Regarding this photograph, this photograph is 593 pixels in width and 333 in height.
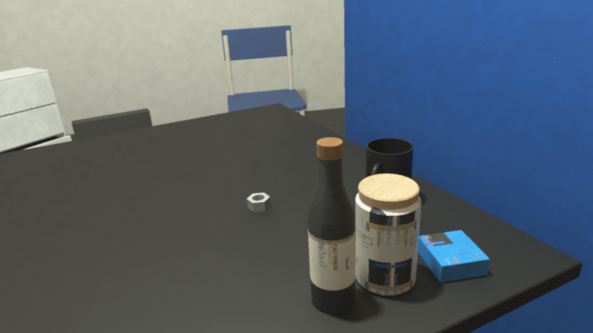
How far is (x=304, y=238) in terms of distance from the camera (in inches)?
28.82

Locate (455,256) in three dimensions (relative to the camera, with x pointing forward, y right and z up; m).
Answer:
(0.617, 0.228, -0.129)

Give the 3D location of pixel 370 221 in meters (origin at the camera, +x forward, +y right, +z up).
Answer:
(0.548, 0.095, -0.070)

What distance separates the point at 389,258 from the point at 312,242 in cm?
10.7

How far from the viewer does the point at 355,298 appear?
0.580m

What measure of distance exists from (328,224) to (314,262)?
2.59 inches

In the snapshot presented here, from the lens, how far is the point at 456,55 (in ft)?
3.677

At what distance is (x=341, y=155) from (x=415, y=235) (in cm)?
16.0

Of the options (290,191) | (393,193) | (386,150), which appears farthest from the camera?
(290,191)

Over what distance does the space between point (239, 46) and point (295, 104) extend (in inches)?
20.96

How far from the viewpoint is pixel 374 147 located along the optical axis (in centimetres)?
82.7

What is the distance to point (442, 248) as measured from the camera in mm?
636

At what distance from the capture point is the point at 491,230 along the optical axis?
72.2cm

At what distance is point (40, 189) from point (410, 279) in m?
0.834

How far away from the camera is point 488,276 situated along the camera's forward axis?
2.023 ft

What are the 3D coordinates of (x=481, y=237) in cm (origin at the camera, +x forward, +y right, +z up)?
(70.6, 30.4, -11.7)

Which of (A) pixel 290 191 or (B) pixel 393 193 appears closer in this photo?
(B) pixel 393 193

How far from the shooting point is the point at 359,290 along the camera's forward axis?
1.982 feet

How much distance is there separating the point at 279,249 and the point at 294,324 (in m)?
0.170

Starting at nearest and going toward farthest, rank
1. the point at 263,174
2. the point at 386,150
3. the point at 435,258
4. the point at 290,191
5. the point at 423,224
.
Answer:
the point at 435,258
the point at 423,224
the point at 386,150
the point at 290,191
the point at 263,174

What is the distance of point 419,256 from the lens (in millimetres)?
669

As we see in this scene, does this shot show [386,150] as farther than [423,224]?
Yes

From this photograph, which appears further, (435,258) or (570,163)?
(570,163)
